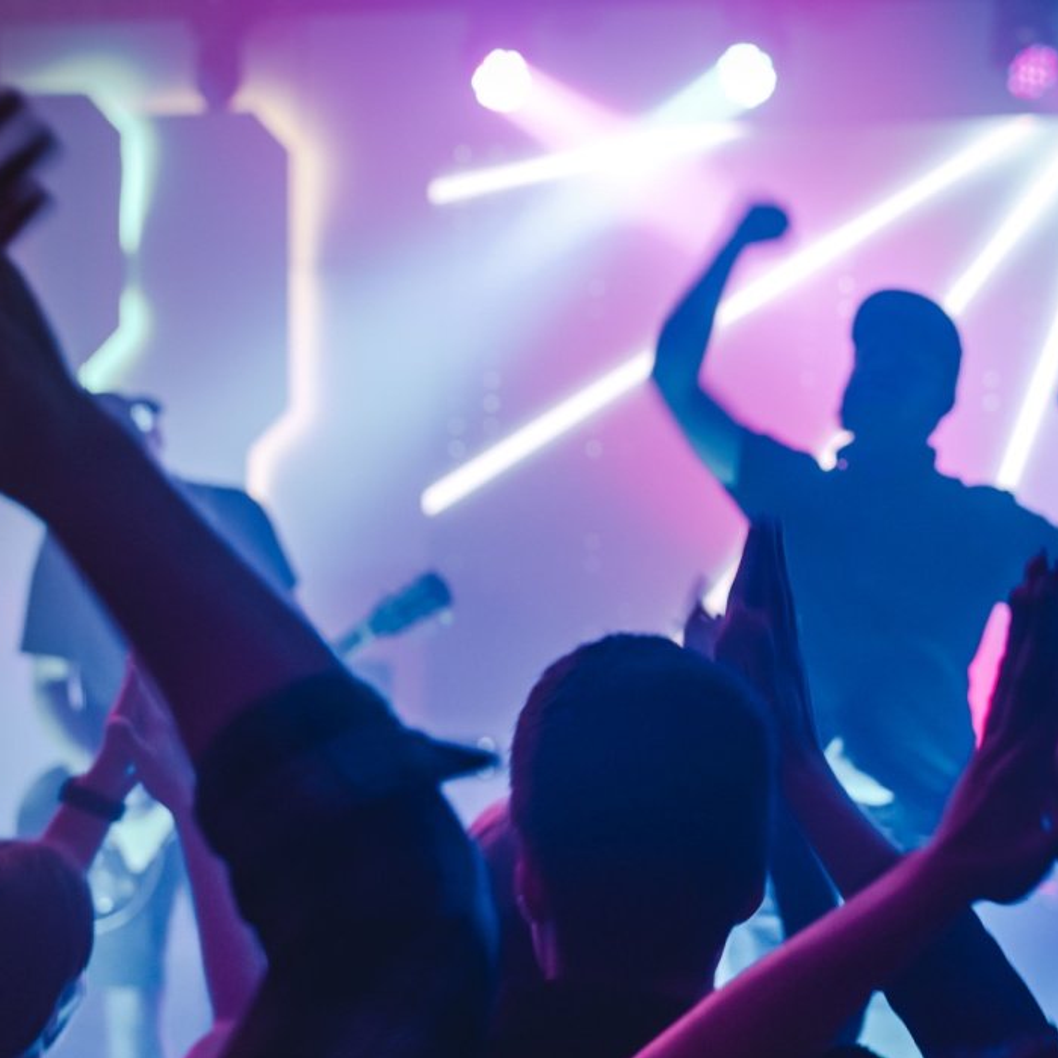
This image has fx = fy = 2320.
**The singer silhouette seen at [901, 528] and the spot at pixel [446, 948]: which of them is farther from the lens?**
That would be the singer silhouette seen at [901, 528].

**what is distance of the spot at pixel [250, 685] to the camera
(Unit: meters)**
Maybe 1.21 meters.

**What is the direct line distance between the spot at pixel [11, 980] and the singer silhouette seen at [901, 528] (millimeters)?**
2039 millimeters or so.

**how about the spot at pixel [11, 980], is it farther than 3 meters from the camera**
no

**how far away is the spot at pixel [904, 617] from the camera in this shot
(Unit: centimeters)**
377 centimeters or so.

